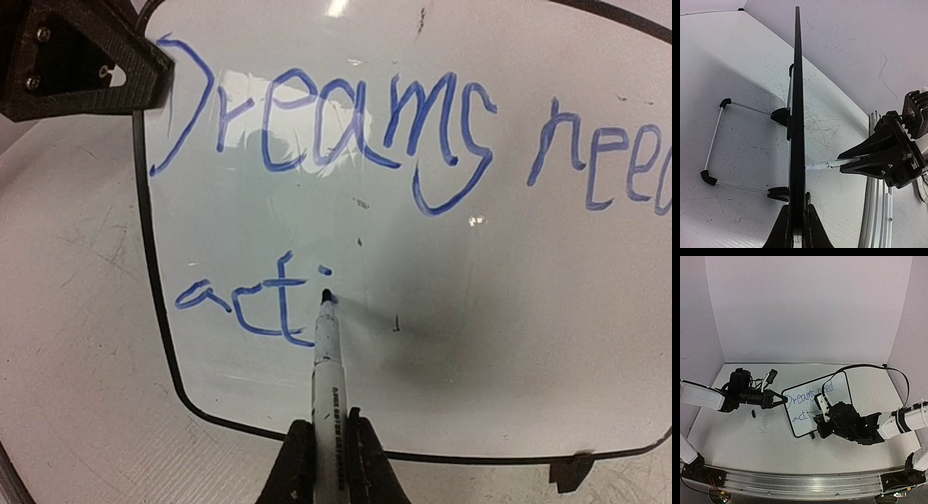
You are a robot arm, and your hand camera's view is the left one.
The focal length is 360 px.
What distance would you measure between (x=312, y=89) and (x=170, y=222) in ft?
0.248

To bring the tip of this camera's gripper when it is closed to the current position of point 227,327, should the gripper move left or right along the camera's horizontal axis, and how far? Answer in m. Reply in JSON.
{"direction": "left", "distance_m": 0.045}

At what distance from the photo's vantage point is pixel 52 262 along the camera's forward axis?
0.881 ft

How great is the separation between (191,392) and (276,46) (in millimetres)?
165

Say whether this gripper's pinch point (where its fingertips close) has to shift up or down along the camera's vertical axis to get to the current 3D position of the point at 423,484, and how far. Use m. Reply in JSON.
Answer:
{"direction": "down", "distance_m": 0.082}

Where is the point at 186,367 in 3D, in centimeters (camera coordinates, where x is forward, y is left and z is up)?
(16.5, 7.0, -5.7)

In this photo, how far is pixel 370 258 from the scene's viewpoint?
0.410ft

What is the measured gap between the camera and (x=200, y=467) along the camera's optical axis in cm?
18.2

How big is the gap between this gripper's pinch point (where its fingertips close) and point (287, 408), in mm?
75

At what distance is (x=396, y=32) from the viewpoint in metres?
0.095

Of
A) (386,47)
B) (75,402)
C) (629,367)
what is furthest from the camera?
(75,402)

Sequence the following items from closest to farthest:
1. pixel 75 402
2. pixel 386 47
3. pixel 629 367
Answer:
pixel 386 47 → pixel 629 367 → pixel 75 402

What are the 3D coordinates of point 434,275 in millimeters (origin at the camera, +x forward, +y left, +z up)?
(123, -37, -8)

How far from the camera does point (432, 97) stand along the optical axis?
3.97 inches

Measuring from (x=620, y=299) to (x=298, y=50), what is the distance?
0.497 ft

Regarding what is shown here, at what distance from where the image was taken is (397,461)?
0.601 ft

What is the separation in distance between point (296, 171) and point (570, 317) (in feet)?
0.385

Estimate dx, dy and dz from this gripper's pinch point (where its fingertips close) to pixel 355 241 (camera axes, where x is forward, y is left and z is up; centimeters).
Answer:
(3.0, -0.7, 5.5)

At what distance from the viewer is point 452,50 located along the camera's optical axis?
3.69 inches

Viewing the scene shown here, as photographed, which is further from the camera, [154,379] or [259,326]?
[154,379]

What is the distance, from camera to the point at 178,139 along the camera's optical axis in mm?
121

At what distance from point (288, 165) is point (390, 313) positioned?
0.211ft

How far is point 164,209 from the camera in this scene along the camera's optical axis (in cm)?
13.4

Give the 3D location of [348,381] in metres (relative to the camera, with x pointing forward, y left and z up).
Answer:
(0.148, -0.009, -0.055)

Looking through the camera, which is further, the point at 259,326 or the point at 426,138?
the point at 259,326

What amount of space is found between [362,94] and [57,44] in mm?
131

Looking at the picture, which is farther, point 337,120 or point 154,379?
point 154,379
